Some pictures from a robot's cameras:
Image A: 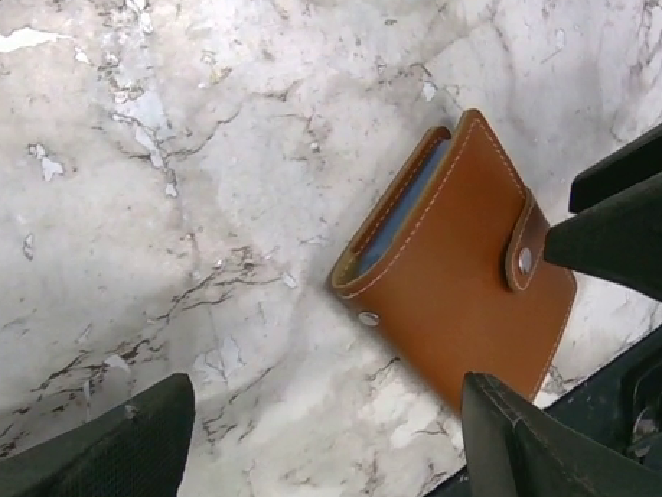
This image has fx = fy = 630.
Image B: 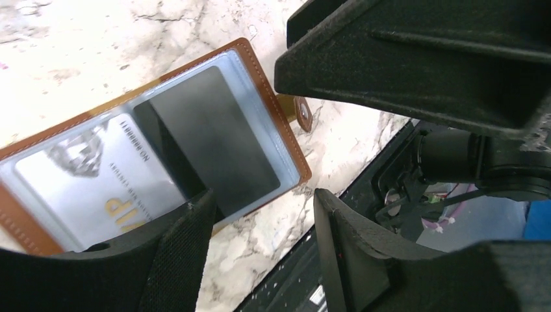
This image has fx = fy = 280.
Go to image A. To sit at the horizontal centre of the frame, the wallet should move left.
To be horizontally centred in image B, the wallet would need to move right.
